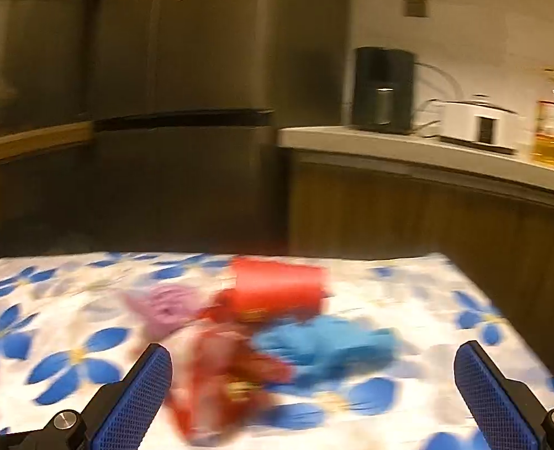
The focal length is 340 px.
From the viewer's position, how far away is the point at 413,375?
0.239 m

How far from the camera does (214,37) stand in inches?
30.01

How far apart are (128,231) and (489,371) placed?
3.881 feet

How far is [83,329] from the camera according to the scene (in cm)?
28.1

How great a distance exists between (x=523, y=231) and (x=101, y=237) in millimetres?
1392

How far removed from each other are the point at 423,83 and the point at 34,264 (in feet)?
4.339

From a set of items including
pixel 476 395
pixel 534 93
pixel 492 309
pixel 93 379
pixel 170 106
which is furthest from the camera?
pixel 534 93

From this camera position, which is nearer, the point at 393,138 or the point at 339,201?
the point at 393,138

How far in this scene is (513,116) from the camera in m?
0.834

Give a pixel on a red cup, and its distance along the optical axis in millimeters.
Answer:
[279, 282], 282 millimeters

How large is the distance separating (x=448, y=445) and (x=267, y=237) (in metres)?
0.764

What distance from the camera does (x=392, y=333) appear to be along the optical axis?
9.65 inches

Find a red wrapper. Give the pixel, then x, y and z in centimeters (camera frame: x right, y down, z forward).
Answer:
(227, 379), at (-3.3, 9.7, 19.9)

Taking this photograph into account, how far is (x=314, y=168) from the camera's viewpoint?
891 millimetres

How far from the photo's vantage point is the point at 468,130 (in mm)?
871

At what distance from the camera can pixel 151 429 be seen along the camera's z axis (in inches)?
7.31

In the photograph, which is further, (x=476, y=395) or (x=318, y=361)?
(x=318, y=361)

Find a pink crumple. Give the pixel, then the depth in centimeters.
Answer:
[166, 310], 28.1 centimeters

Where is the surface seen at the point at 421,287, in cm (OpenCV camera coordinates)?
(17.9, 7.6, 39.2)

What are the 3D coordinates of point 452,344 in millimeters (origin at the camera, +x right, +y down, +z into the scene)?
(171, 116, 288)
